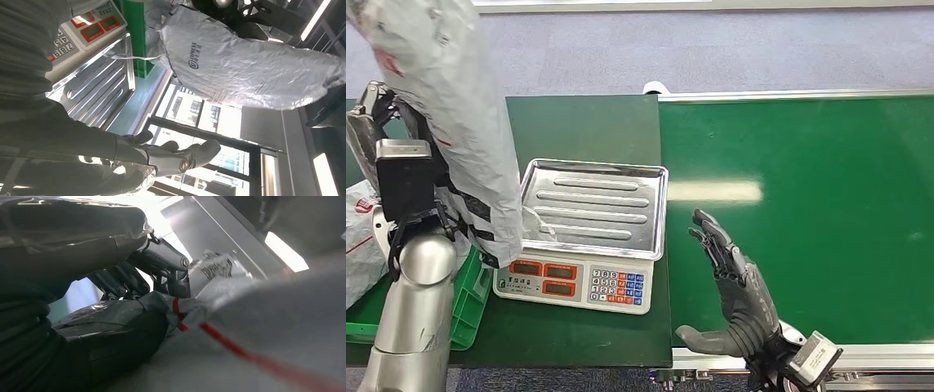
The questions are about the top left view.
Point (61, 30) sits 13 inches from the camera.
